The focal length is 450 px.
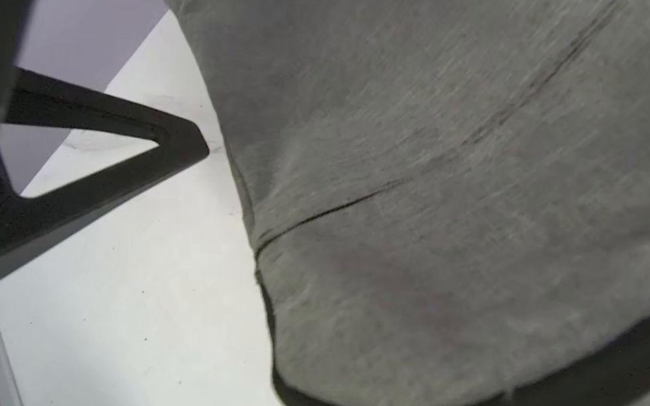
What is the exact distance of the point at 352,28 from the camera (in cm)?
16.6

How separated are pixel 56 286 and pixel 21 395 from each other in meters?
0.051

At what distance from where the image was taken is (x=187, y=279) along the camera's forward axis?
0.219 meters

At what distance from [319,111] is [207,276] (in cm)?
9.1

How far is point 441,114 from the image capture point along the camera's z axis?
0.427ft

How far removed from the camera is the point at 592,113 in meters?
0.099

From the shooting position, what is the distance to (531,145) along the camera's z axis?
10.6cm

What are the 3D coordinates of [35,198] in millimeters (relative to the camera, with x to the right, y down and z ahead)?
(-85, -1, 154)

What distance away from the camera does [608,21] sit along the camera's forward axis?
105mm

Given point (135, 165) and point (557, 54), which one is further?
point (135, 165)

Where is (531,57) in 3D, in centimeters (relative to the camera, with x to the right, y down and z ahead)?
(5.7, -3.8, 11.6)

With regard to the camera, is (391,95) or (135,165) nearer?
(391,95)

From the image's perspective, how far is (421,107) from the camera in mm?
136

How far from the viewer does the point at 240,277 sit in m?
0.201

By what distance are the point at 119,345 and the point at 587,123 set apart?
0.214m

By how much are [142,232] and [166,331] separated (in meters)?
0.059

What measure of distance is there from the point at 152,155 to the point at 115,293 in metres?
0.086

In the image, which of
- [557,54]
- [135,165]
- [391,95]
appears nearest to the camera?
[557,54]

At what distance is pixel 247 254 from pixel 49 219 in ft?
0.241

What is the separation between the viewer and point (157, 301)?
0.224 meters

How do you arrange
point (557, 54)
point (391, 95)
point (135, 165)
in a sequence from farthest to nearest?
point (135, 165) > point (391, 95) > point (557, 54)

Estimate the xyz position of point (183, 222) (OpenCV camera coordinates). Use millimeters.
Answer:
(-67, 9, 237)

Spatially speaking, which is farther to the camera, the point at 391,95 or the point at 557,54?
the point at 391,95
